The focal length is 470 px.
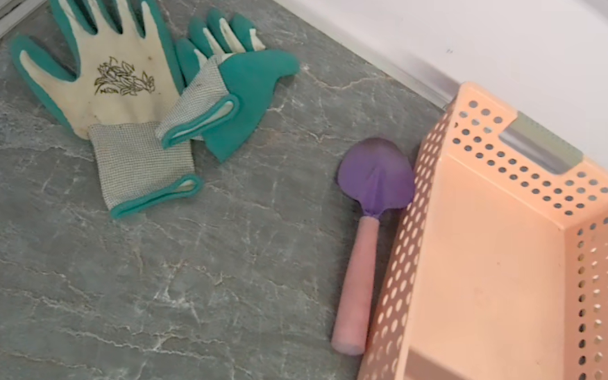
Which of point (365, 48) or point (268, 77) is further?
point (365, 48)

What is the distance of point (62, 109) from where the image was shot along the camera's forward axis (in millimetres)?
361

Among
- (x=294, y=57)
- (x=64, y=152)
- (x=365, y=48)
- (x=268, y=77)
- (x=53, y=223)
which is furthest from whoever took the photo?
(x=365, y=48)

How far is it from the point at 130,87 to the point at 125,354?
7.59 inches

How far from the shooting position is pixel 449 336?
1.330 feet

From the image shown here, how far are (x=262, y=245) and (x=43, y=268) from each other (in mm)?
153

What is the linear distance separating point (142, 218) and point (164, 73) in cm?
12.2

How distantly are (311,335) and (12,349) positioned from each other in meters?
0.196

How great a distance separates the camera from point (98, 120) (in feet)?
1.187

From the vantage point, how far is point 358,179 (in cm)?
42.3

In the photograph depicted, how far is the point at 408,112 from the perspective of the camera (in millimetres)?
513

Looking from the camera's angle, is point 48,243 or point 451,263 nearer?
point 48,243

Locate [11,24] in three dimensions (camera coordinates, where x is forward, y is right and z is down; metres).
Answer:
(0.397, -0.245, -0.132)

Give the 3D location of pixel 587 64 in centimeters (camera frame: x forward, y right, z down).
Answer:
(48.0, 30.5, -12.7)

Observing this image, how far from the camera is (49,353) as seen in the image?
305 mm

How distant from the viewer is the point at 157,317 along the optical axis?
0.335m

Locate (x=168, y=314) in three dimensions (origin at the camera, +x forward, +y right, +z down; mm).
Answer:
(338, -93, 80)

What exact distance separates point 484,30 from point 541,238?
220mm

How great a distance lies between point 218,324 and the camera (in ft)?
1.139

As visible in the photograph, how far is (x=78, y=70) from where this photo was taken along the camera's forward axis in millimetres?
370

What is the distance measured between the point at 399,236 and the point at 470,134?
142mm

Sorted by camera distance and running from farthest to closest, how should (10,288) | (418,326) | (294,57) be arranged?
1. (294,57)
2. (418,326)
3. (10,288)

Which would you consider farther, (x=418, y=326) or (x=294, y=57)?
(x=294, y=57)
